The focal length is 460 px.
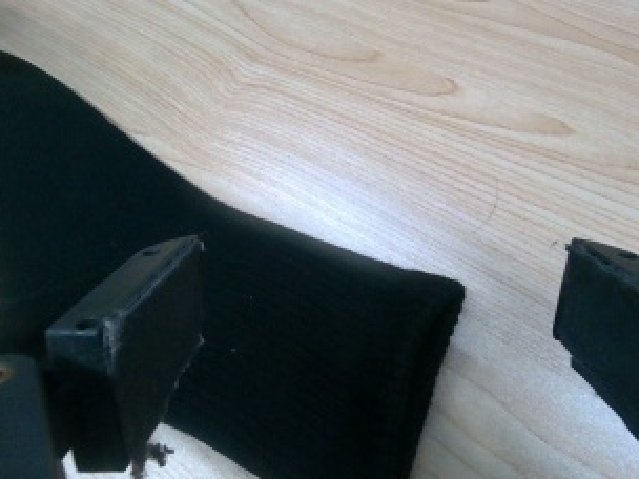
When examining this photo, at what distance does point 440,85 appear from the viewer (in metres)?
0.203

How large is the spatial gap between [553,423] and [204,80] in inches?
8.07

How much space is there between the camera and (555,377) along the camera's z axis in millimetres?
136

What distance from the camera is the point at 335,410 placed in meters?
0.121

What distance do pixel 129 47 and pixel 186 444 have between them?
8.24 inches

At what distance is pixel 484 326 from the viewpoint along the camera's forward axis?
14.7 centimetres

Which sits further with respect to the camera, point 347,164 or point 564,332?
point 347,164

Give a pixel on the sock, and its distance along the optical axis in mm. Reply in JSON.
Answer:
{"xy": [310, 339], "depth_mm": 136}

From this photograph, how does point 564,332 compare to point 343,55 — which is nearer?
point 564,332

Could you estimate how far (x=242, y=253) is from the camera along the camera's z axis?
0.164m

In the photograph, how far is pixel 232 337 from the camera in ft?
0.467

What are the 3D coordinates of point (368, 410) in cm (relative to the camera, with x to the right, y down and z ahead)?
(1.3, 4.6, 12.3)

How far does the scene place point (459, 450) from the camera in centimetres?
13.1

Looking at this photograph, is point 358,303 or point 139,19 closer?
point 358,303

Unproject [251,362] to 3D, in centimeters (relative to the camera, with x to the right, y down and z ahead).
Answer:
(-2.0, 3.6, 13.5)

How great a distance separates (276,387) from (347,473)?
0.098 feet

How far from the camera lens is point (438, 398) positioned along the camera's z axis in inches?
5.45

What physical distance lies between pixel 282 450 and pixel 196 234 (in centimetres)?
8.5
